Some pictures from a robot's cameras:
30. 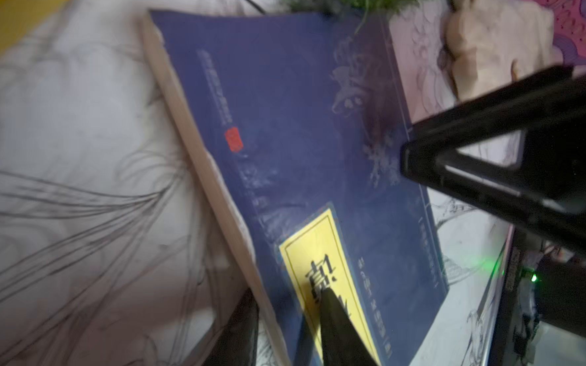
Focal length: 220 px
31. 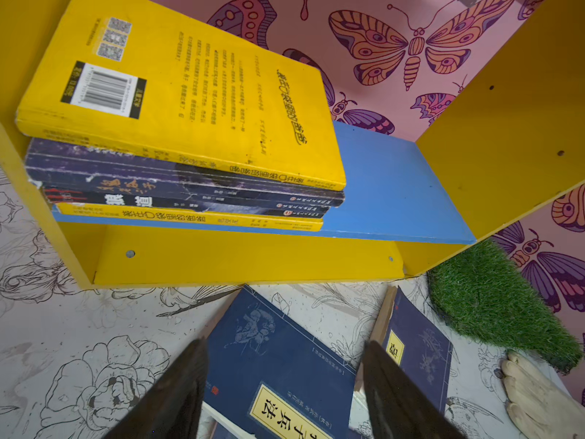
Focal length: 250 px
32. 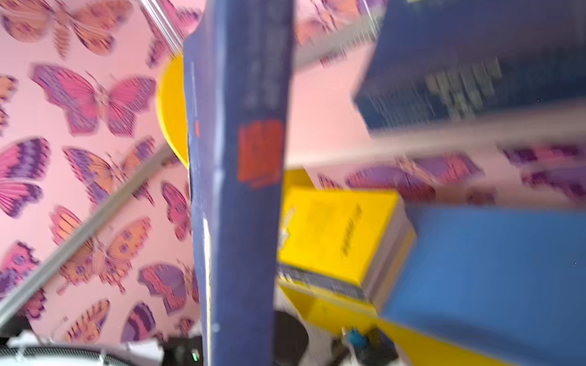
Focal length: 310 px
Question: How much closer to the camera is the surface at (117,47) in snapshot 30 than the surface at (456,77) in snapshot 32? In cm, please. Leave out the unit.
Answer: 14.0

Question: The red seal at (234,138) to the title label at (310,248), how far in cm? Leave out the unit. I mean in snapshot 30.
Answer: 5.1

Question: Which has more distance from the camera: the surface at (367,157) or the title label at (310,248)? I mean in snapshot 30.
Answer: surface at (367,157)

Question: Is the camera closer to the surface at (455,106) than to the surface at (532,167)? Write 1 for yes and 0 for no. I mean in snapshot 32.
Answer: 1

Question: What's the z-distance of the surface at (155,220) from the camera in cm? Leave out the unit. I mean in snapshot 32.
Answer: 81.6

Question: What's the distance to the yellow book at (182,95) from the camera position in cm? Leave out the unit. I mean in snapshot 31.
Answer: 16.9

